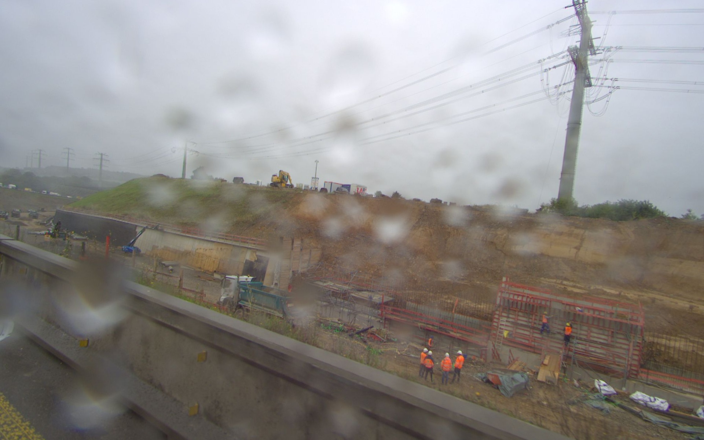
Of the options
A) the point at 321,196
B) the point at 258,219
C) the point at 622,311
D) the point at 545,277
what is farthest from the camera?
the point at 321,196

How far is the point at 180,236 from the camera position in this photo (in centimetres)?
6510

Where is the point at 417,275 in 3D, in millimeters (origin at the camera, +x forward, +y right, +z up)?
(50294, 8869, -6046)

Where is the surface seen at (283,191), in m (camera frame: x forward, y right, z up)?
(72.21, -14.07, 7.40)

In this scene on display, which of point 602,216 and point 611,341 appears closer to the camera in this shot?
point 611,341

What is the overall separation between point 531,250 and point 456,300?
1892cm

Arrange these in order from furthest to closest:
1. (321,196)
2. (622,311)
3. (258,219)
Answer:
(321,196), (258,219), (622,311)

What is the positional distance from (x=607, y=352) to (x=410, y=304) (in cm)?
1745

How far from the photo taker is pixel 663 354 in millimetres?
30462

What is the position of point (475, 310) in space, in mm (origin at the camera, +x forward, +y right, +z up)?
(39406, 13270, -8418)

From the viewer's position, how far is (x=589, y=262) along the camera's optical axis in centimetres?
4734

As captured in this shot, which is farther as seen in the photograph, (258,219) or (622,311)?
(258,219)

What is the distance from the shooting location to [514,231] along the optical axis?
5590 cm

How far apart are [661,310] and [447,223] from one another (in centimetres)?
2950

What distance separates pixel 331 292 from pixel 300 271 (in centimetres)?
1101

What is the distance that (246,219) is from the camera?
208ft

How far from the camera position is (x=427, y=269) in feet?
167

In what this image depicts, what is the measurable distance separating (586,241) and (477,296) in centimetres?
1895

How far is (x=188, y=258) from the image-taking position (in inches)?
2435

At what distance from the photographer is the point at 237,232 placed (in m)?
59.6

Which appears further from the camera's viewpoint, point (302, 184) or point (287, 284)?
point (302, 184)

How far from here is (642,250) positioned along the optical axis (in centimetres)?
4804

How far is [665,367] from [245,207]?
63116mm
